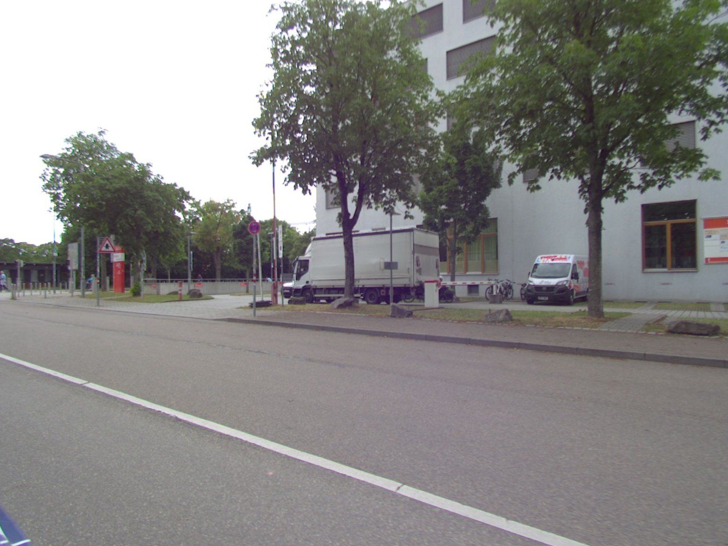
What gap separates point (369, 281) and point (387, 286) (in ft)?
3.47

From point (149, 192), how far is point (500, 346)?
22601 millimetres

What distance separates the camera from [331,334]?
11222 millimetres

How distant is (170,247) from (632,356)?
48.7 m

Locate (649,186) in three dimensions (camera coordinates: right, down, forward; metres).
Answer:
(7.51, -2.22, 12.41)

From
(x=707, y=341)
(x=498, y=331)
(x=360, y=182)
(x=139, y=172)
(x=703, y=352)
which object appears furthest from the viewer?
(x=139, y=172)

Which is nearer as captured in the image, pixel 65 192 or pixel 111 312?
pixel 111 312

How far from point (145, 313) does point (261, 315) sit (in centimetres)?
603

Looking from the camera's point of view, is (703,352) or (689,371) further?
(703,352)

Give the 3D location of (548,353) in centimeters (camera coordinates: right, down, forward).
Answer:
(324, 137, 824)

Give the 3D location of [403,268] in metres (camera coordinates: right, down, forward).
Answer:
(1.79, -0.20, 21.04)

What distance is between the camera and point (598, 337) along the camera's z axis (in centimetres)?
926

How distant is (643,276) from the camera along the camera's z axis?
24.3 m

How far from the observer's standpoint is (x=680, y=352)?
24.1 ft

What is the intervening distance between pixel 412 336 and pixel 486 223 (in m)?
17.0

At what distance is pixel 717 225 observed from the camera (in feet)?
73.9

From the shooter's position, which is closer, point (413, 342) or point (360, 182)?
point (413, 342)

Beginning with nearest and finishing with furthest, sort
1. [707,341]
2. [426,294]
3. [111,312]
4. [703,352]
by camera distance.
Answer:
[703,352] → [707,341] → [111,312] → [426,294]

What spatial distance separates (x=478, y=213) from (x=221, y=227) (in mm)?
38883

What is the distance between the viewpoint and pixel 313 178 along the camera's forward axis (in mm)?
15469

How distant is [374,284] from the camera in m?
21.9

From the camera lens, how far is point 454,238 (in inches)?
1216

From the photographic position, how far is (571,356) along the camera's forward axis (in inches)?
313
